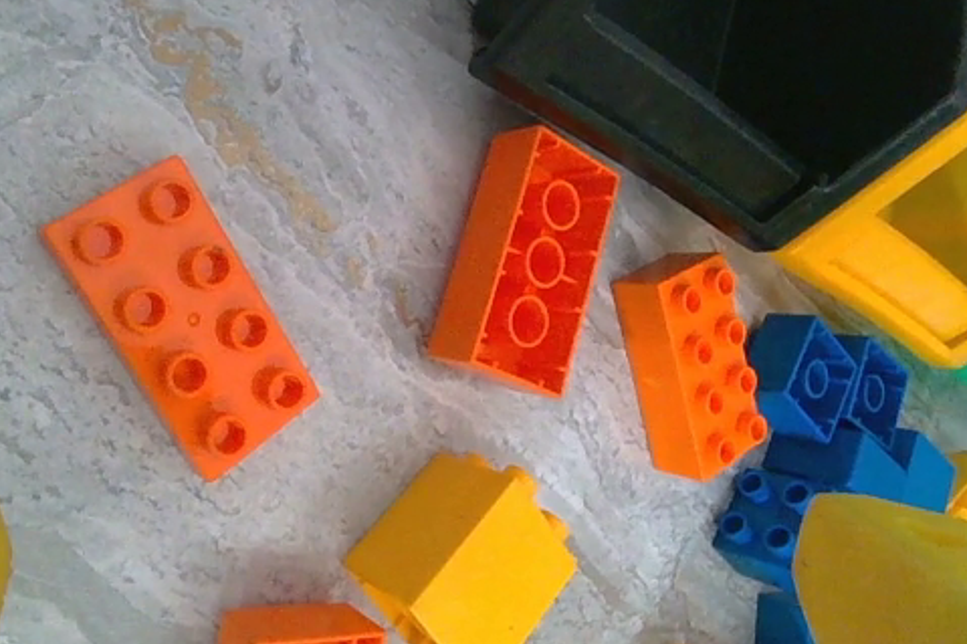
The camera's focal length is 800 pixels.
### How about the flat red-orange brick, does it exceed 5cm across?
no

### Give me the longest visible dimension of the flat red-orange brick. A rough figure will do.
Around 6cm, longest side.

